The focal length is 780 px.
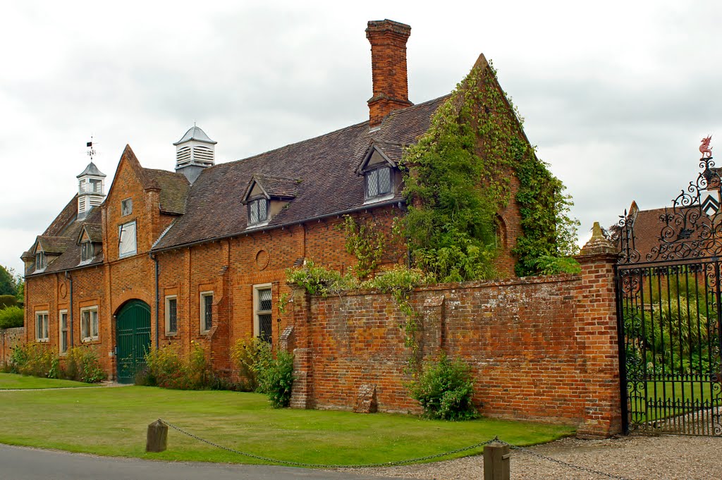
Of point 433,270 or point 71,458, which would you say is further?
point 433,270

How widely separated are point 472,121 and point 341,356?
8.33 metres

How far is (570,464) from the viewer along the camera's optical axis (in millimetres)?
9828

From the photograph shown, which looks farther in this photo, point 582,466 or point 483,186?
point 483,186

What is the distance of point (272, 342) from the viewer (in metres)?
23.9

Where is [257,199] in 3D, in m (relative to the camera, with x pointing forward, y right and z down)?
(24.78, -3.29, -1.29)

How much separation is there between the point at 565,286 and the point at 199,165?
79.3ft

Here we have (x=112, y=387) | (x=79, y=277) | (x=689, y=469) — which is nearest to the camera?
(x=689, y=469)

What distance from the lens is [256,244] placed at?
24891mm

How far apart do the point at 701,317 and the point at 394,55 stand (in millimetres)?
11871

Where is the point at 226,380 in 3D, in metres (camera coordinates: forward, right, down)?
(25.23, -4.33, 4.52)

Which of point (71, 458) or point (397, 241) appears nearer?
point (71, 458)

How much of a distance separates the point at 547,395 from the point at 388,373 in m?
3.62

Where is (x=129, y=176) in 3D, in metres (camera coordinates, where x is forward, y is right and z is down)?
(31.44, -9.30, -2.55)

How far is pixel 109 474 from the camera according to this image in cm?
973

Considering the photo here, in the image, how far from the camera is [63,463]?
10625 mm

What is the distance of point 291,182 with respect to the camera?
2533cm

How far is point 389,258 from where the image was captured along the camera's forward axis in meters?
20.2

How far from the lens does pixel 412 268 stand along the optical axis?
1848 cm

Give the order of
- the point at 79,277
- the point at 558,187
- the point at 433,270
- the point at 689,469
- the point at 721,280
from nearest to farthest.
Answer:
the point at 689,469 < the point at 721,280 < the point at 433,270 < the point at 558,187 < the point at 79,277

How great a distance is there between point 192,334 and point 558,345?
17483mm

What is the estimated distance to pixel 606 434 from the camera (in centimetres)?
1180

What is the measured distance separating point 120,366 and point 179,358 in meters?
5.55
